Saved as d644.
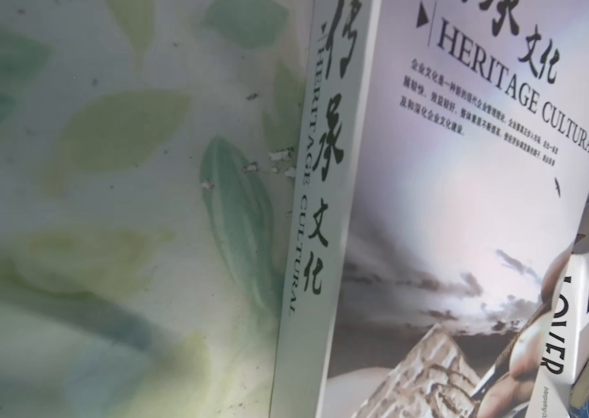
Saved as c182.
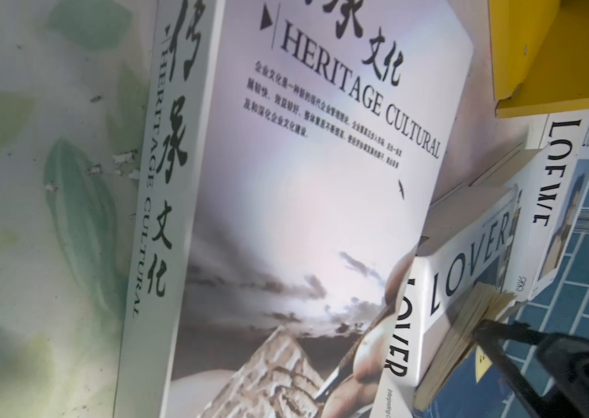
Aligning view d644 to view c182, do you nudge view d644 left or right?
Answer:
left
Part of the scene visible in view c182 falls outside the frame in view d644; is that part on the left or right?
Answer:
right
